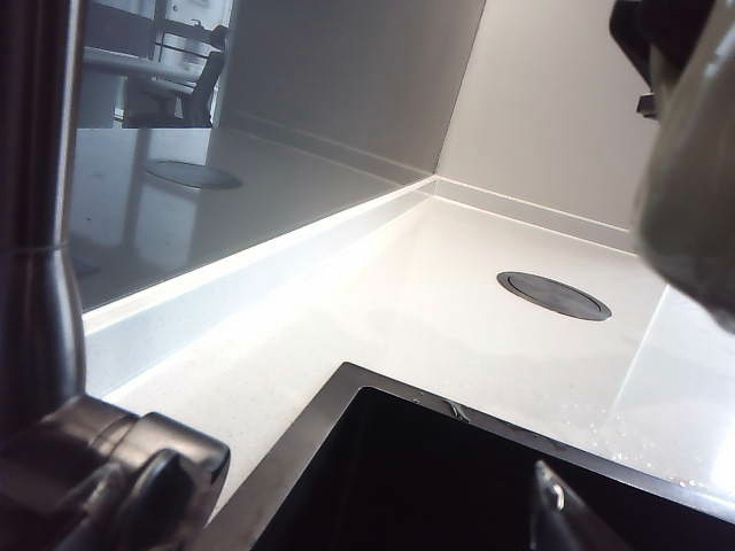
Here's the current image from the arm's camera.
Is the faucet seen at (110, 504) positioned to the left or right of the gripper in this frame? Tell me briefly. Relative to my fingers, the faucet seen at (110, 504) is on my left.
